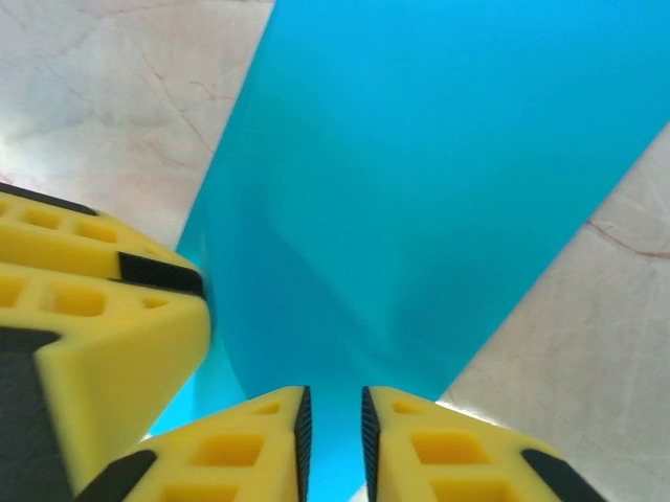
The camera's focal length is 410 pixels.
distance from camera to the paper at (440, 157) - 99 mm
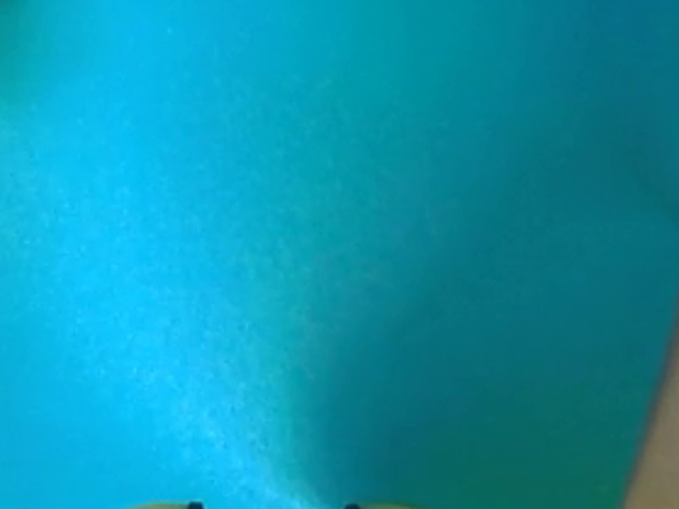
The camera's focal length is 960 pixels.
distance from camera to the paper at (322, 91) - 75 mm
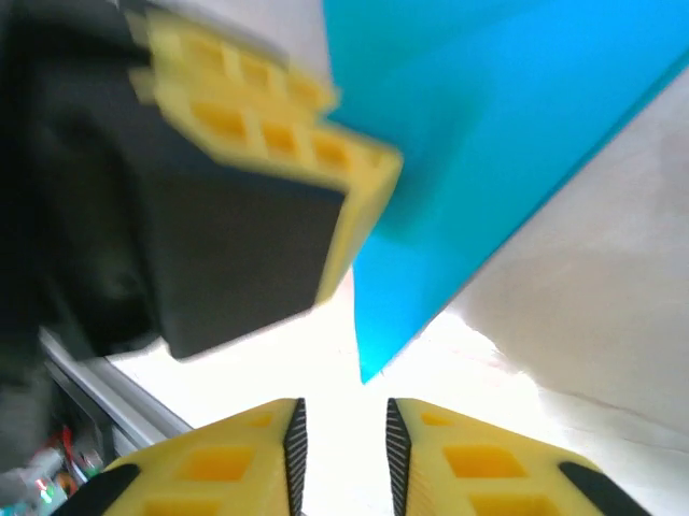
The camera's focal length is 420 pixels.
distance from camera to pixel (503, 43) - 91 mm
